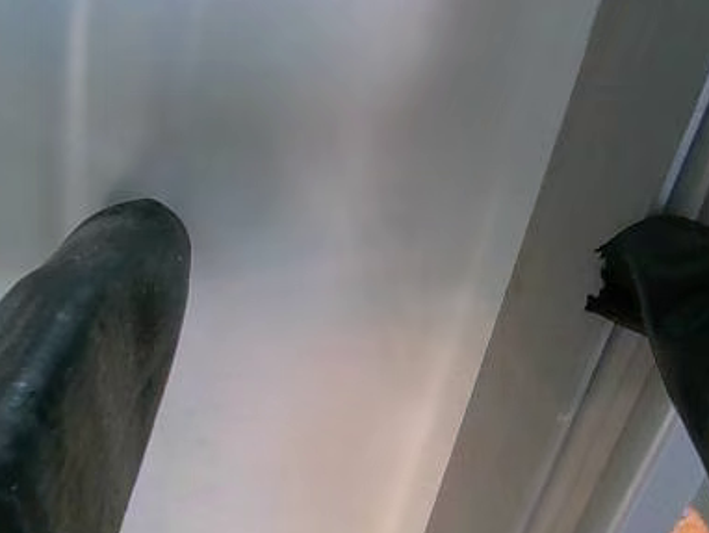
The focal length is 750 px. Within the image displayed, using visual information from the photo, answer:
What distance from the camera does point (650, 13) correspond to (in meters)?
0.090

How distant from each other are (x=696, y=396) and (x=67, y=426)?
0.214ft

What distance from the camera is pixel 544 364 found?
117 mm

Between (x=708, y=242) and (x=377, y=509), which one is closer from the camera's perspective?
(x=708, y=242)

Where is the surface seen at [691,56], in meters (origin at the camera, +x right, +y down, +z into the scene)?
(0.040, -0.025, 0.087)

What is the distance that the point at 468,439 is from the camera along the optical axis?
140mm

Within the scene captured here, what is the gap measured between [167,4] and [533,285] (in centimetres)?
6.6

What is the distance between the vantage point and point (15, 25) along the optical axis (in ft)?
0.315

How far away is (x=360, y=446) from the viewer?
0.147 metres

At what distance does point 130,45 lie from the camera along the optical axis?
0.318ft

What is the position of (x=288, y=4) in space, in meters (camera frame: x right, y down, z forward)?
(-0.009, -0.034, 0.095)

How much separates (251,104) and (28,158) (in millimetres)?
32

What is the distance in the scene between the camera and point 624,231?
0.096 meters

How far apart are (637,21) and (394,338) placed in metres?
0.064

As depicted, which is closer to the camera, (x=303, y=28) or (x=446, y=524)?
(x=303, y=28)

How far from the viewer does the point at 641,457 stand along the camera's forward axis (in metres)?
0.107

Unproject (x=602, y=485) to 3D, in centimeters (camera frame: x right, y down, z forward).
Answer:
(3.7, 3.2, 11.4)

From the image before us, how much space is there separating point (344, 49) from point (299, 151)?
1.6 cm

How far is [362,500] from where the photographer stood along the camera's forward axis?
0.156 meters

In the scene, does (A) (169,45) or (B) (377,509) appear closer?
(A) (169,45)

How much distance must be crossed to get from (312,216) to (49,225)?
38 mm
